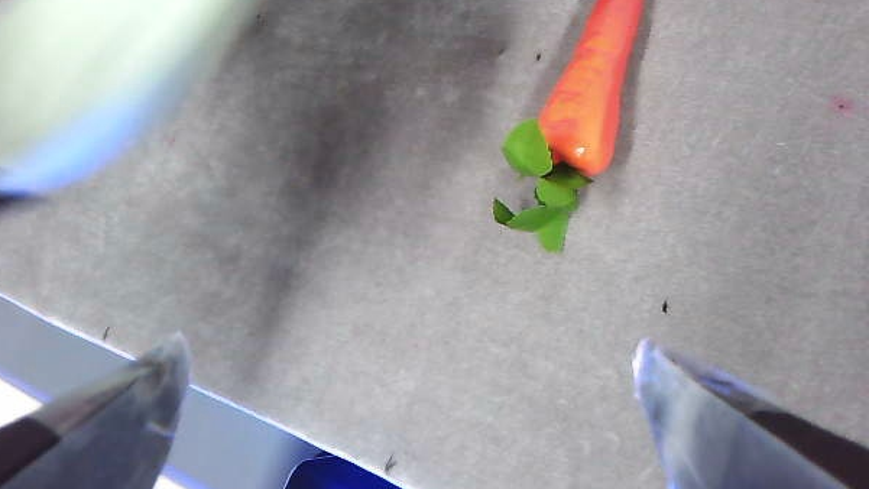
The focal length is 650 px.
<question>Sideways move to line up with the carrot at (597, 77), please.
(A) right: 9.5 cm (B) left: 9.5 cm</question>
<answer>(A)</answer>
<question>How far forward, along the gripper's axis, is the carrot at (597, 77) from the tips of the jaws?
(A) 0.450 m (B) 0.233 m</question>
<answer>(B)</answer>
